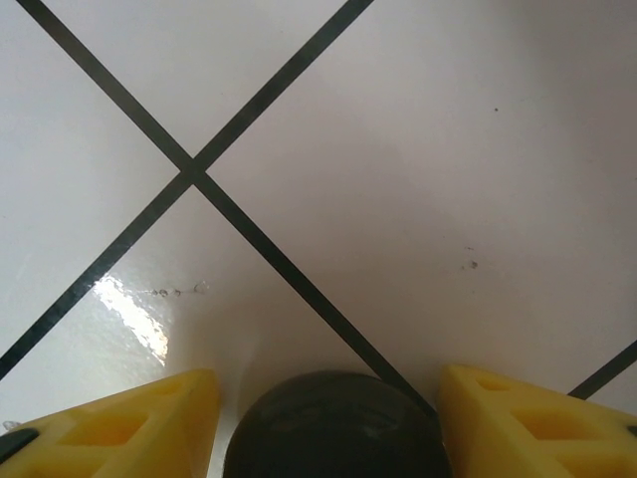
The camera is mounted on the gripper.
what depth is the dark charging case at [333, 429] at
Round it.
3in.
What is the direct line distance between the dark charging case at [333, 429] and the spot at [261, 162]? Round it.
2in.
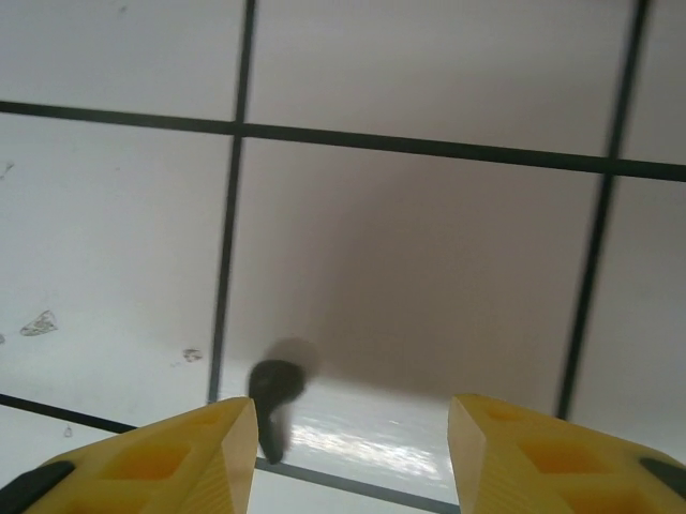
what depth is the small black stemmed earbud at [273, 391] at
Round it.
5in.
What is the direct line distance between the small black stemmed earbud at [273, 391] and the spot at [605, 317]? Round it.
4in.
